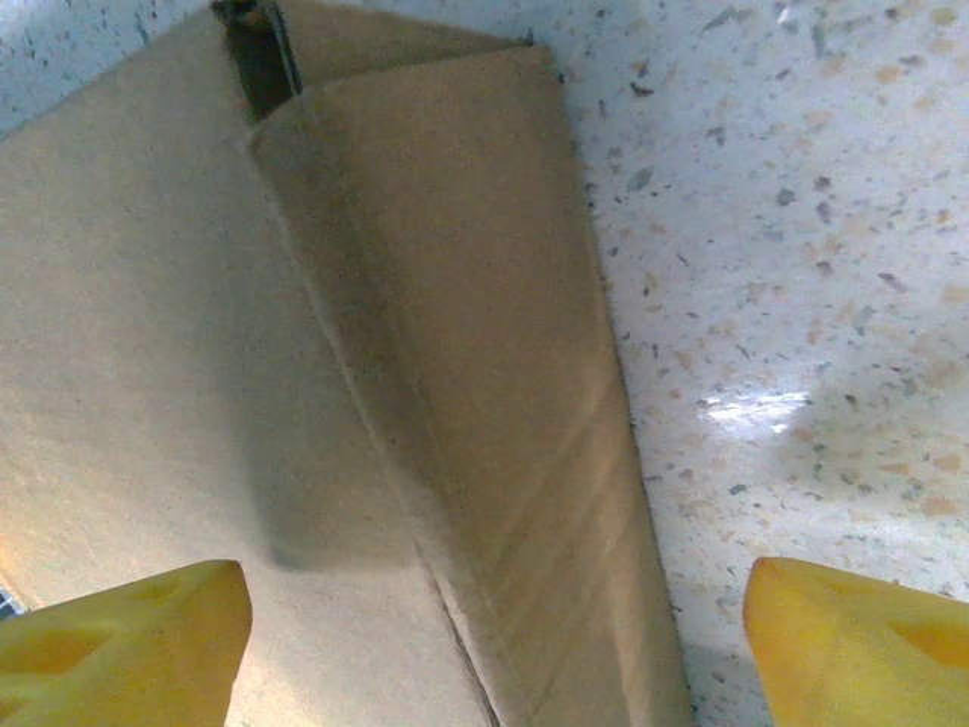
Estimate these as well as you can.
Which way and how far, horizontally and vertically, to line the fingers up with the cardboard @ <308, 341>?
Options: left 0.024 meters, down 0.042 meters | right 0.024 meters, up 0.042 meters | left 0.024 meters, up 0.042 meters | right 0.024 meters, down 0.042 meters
left 0.024 meters, up 0.042 meters
